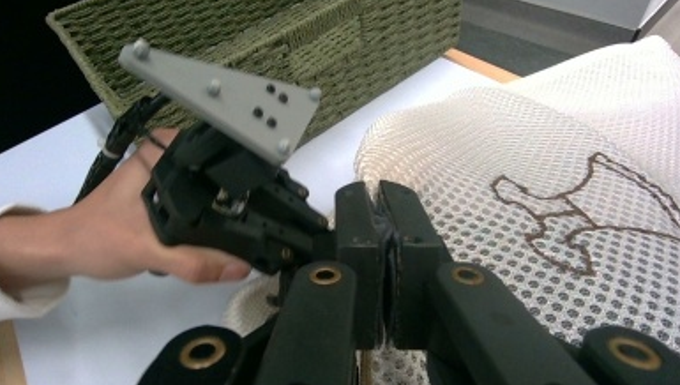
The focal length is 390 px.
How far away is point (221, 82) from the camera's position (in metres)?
0.15

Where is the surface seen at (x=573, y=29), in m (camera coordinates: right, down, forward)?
(0.887, -0.622, 1.448)

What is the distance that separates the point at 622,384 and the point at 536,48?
1682mm

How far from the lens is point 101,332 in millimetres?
303

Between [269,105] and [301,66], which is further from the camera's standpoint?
[301,66]

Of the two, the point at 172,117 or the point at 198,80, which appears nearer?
the point at 198,80

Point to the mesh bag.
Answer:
[534,140]

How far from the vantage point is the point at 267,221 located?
20.7cm

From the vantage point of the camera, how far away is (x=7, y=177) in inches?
17.00

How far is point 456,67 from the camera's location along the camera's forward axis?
1.470ft

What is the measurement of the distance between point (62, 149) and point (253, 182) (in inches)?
15.81

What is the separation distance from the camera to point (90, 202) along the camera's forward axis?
207mm

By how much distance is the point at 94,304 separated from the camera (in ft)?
1.05

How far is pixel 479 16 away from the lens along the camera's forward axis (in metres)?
1.63

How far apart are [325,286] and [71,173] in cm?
46.3

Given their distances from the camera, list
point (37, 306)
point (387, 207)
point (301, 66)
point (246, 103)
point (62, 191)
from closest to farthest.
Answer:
point (387, 207)
point (246, 103)
point (37, 306)
point (301, 66)
point (62, 191)

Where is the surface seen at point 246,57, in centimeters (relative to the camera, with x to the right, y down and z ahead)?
(-7.5, -10.9, 30.8)

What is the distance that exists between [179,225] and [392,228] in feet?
0.41
